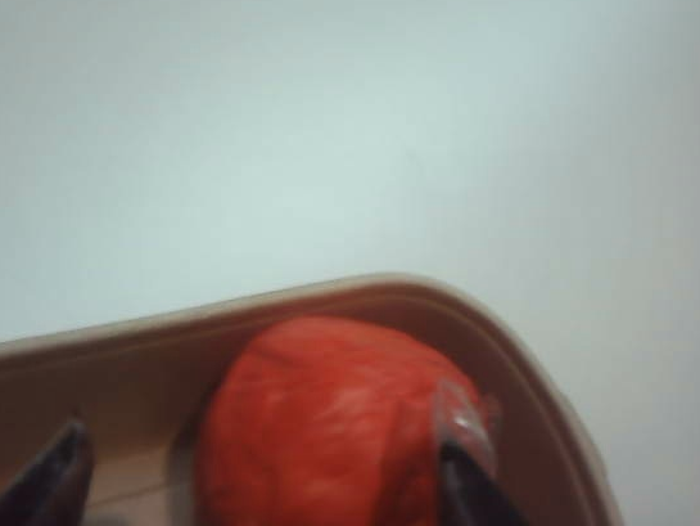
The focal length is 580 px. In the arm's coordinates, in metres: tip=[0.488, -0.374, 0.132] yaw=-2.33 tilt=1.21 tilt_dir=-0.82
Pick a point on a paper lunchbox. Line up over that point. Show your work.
Paper lunchbox: pixel (122, 340)
Spot straight below the gripper: (241, 512)
Error right in the image ≈ -0.033 m
Error up in the image ≈ 0.039 m
Image right, in the arm's axes = (cos(yaw), sin(yaw)) = (cos(-2.33), sin(-2.33)) = (-0.688, -0.725)
Image up, in the arm's axes = (-sin(yaw), cos(yaw)) = (0.725, -0.688)
Move = error right × image right + error up × image up = -0.033 × (-0.688, -0.725) + 0.039 × (0.725, -0.688) = (0.051, -0.003) m
Target = tip + move = (0.488, -0.374) + (0.051, -0.003) = (0.539, -0.377) m
Distance to move = √(0.051² + (-0.003)²) = 0.051 m
Lined up to begin with (within 0.02 m)? 0.051 ≥ 0.02, so no
